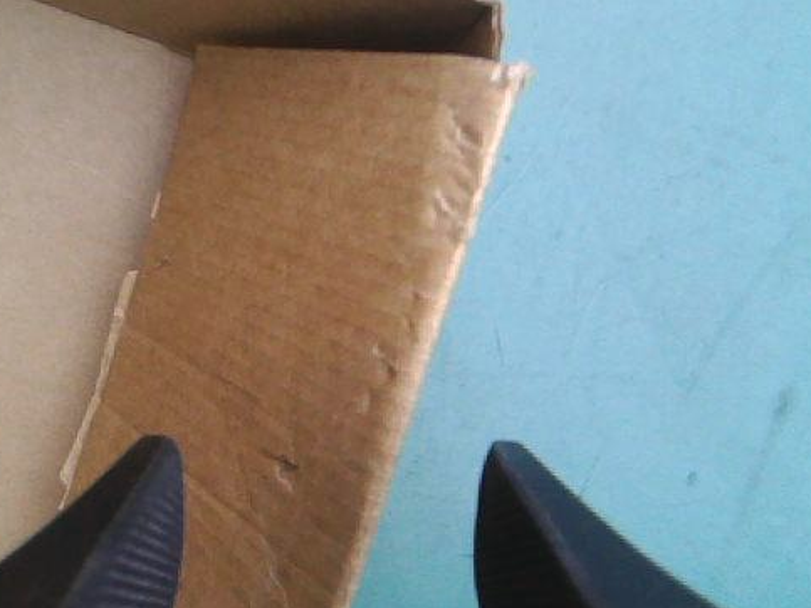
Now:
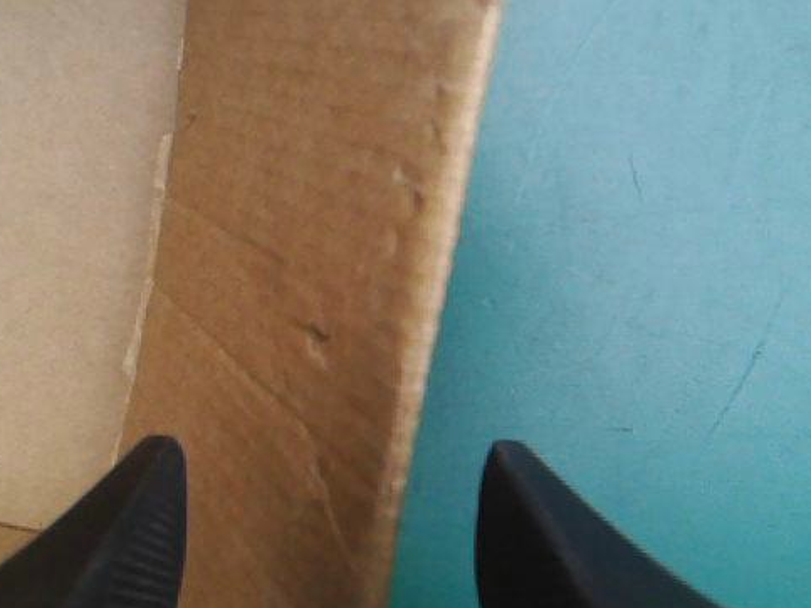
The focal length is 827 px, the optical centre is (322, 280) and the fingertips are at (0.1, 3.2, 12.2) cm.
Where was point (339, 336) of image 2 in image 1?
[309, 467]
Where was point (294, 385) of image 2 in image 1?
[258, 504]
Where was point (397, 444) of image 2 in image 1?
[355, 556]
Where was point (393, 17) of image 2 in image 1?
[381, 233]
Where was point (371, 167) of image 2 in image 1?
[352, 340]
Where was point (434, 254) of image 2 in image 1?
[400, 414]
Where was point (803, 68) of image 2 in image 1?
[627, 273]
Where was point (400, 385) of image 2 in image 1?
[363, 511]
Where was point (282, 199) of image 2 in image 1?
[261, 349]
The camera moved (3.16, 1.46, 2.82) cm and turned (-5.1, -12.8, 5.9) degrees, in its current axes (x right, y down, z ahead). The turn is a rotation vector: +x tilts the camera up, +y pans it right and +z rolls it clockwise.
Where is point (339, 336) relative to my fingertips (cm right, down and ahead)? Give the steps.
Same point in image 1: (309, 467)
Lens distortion: small
Without the rotation = (309, 467) rotated by (5.1, 12.8, -5.9) degrees = (511, 385)
Shift in x = 511 - 339 = 172 px
Pixels from centre = 511 - 322 = 189 px
Depth = (focal length * move right - pixels from centre * move ahead) / shift = (827 * 3.16 - 189 * 2.82) / 172 = (2613.32 - 532.98) / 172 = 2080.34 / 172 = 12.1 cm
Right of the camera = (x - centre x) * depth / focal length = (339 - 322) * 12.1 / 827 = 0.2 cm
Down from the camera = (y - centre y) * depth / focal length = (336 - 280) * 12.1 / 827 = 0.8 cm
From the fingertips = (right, down, depth) - fingertips = (0.2, 0.8, 12.1) - (0.1, 3.2, 12.2) = (0.1, -2.4, -0.1) cm
Would the fingertips close on that exact spot? no
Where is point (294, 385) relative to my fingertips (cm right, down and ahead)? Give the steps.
Same point in image 1: (258, 504)
Lens distortion: small
Without the rotation = (258, 504) rotated by (5.1, 12.8, -5.9) degrees = (463, 424)
Shift in x = 463 - 294 = 169 px
Pixels from centre = 463 - 322 = 141 px
Depth = (focal length * move right - pixels from centre * move ahead) / shift = (827 * 3.16 - 141 * 2.82) / 169 = (2613.32 - 397.62) / 169 = 2215.7 / 169 = 13.1 cm
Right of the camera = (x - centre x) * depth / focal length = (294 - 322) * 13.1 / 827 = -0.4 cm
Down from the camera = (y - centre y) * depth / focal length = (385 - 280) * 13.1 / 827 = 1.7 cm
From the fingertips = (right, down, depth) - fingertips = (-0.4, 1.7, 13.1) - (0.1, 3.2, 12.2) = (-0.5, -1.5, 0.9) cm
Would the fingertips close on that exact spot? maybe
